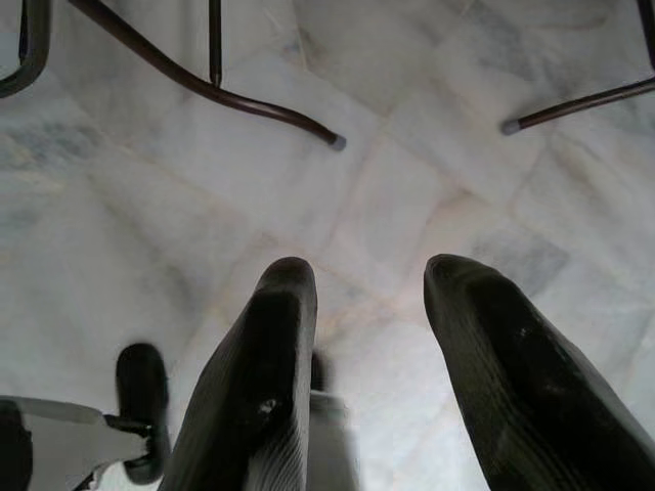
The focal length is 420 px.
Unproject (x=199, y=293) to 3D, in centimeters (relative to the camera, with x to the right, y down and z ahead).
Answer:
(-20.5, 8.6, 66.5)

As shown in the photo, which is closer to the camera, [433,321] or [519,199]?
[433,321]

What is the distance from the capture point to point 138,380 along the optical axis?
0.613 metres

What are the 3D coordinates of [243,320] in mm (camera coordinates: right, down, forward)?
(-14, 14, 70)

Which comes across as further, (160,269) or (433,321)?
(160,269)

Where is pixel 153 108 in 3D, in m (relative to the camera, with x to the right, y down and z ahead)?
(-0.301, -0.225, 0.714)

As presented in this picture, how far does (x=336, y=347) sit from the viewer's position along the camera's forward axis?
2.195 ft

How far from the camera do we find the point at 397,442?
65.1cm

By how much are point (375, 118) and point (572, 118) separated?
1.337ft

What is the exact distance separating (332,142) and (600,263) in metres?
0.532

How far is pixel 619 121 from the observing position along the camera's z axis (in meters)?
0.836

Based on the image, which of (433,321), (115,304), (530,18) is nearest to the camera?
(433,321)

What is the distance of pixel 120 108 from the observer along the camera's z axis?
0.709 meters

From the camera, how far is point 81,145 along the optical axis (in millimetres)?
692

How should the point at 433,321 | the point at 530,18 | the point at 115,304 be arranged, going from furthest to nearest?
the point at 530,18 > the point at 115,304 > the point at 433,321

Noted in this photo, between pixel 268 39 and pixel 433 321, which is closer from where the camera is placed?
pixel 433 321

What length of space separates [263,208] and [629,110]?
772 mm

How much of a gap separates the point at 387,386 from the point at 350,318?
12.2 centimetres

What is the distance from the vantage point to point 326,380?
2.160 feet

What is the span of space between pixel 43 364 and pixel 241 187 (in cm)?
40.4

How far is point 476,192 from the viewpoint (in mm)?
745

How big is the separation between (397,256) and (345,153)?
202 mm

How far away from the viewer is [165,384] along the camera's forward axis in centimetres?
63.3
